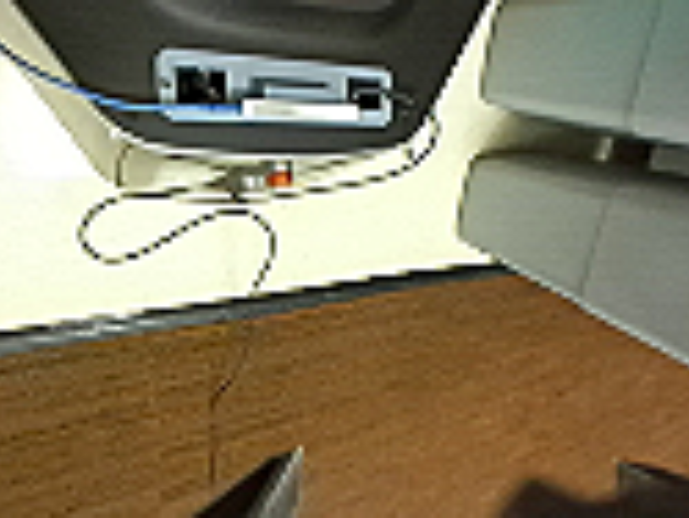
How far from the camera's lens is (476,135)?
41.69 inches

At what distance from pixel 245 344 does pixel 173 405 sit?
0.530 feet

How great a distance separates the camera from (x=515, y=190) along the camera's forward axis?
96.3 centimetres

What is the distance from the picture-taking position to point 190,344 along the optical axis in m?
0.896

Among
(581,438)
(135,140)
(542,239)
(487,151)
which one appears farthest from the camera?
(581,438)

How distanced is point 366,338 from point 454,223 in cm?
32.3

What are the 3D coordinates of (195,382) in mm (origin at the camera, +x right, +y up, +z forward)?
(-268, -225, 921)

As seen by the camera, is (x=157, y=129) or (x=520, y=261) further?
(x=520, y=261)

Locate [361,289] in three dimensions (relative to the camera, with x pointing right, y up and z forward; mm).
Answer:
(35, -63, 1033)

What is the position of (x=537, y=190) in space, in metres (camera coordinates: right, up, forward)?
(0.359, 0.128, 0.913)

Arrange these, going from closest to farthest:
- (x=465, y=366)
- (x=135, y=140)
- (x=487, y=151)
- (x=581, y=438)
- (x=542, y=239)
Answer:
1. (x=135, y=140)
2. (x=542, y=239)
3. (x=487, y=151)
4. (x=465, y=366)
5. (x=581, y=438)

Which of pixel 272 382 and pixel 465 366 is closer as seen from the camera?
pixel 272 382

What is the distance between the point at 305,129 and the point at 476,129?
2.247 feet

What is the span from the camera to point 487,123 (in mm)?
1062

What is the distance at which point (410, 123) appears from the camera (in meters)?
0.526

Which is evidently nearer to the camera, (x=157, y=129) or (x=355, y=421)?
(x=157, y=129)

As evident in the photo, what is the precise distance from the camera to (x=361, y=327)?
1.075m

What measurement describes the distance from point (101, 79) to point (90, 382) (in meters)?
0.608

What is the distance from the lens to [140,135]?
15.82 inches

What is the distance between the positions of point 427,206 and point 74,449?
2.561 feet

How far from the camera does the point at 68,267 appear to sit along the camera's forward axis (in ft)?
2.504

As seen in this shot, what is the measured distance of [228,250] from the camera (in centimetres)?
86.4

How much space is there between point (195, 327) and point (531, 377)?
101.0cm
